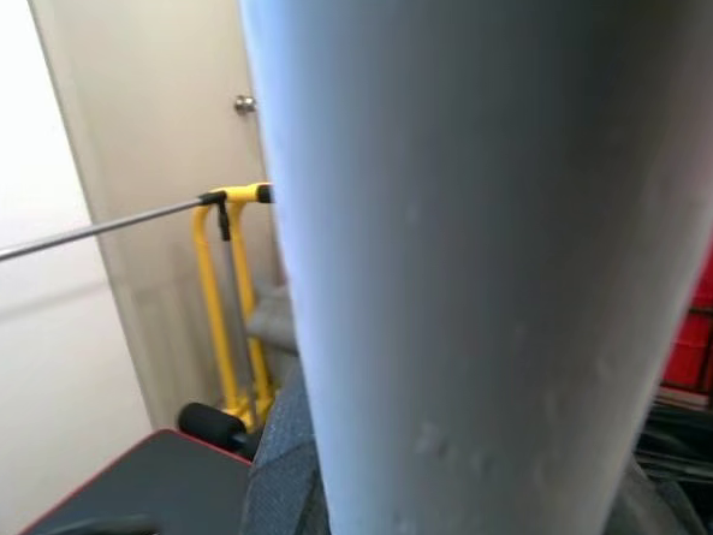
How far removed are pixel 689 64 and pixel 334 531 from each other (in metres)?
0.065

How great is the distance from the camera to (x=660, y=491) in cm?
6.9

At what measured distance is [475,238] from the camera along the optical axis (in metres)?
0.043

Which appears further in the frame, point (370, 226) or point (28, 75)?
point (28, 75)

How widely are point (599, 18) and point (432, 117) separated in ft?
0.047

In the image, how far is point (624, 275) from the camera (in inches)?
1.74

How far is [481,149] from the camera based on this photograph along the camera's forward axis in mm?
41

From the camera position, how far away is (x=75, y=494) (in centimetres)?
73.1

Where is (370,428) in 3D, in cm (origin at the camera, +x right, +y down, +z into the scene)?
(0.2, 1.8, 5.5)

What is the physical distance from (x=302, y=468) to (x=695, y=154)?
5.9 cm

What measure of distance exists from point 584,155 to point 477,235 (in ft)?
0.036

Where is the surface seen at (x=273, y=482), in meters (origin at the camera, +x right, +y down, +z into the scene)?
(-0.011, 0.029, 0.067)

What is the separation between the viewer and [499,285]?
0.044m

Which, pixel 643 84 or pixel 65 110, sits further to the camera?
pixel 65 110

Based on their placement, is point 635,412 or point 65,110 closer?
point 635,412

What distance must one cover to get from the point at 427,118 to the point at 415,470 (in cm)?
3.8

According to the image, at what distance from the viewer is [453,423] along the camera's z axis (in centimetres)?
5.1

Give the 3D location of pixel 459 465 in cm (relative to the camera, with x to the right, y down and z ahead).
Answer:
(1.1, 2.2, 5.3)

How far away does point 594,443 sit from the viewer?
5.3cm

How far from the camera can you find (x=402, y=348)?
0.049 m
